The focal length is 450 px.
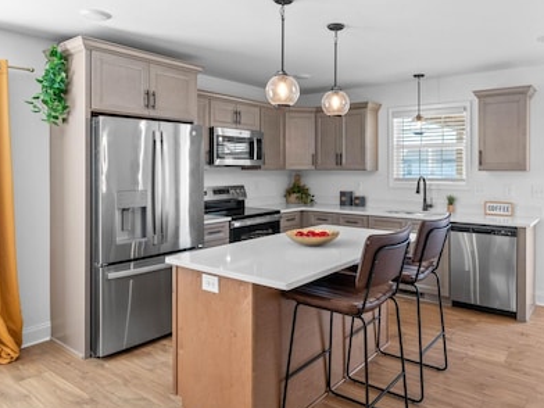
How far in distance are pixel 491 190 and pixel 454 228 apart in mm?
739

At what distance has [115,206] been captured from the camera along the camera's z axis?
3534 mm

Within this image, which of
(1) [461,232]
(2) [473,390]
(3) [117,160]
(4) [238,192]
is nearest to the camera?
(2) [473,390]

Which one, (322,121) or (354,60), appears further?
(322,121)

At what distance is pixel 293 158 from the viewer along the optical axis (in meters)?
5.75

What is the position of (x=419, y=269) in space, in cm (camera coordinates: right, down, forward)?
(92, 41, 269)

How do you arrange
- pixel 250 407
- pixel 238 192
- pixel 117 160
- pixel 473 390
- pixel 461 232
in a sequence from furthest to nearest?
pixel 238 192
pixel 461 232
pixel 117 160
pixel 473 390
pixel 250 407

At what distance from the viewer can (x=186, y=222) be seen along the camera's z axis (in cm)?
397

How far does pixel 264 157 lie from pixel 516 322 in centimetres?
329

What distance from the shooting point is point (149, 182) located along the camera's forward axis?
3698 millimetres

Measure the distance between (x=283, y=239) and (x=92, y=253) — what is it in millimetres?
1471

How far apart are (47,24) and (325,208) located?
3.26m

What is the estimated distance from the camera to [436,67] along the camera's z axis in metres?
4.47

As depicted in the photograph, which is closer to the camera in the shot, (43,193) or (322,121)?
(43,193)

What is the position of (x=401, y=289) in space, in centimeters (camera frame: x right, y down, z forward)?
(139, 91, 463)

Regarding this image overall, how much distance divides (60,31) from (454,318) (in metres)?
4.07

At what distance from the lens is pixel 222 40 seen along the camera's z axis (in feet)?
12.5

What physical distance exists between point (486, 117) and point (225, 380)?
12.1 ft

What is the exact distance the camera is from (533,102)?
4256mm

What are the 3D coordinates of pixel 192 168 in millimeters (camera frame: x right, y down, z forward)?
(-667, -302, 3993)

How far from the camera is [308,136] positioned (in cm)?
578

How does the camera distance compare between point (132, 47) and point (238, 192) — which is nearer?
point (132, 47)

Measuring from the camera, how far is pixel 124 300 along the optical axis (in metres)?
3.61
